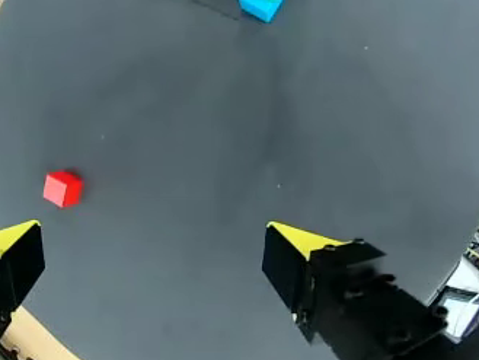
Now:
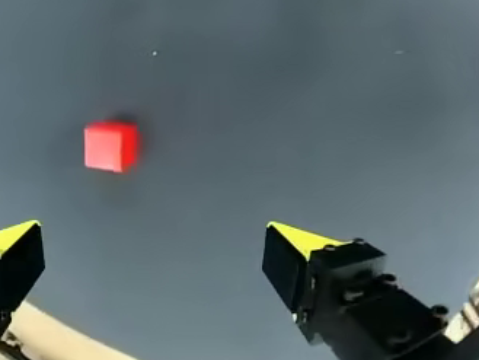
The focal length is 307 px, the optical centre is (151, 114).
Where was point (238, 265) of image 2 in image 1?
[127, 291]
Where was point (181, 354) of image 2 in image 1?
[83, 343]
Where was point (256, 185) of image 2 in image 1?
[147, 243]
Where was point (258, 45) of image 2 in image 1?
[168, 152]
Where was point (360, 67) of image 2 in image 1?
[241, 187]
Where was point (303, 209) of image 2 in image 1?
[176, 270]
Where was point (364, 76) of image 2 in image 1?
[243, 195]
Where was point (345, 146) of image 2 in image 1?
[215, 239]
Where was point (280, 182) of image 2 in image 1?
[163, 247]
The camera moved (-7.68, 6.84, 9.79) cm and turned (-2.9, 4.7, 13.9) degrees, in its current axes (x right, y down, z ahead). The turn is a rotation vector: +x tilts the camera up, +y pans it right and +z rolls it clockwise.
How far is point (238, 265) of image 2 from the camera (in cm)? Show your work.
In image 1: (127, 291)
Lens distortion: too large to triangulate
Depth by eye ≈ 22.4 cm
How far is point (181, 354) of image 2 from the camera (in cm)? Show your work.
In image 1: (83, 343)
Lens distortion: too large to triangulate
Depth by eye ≈ 25.0 cm
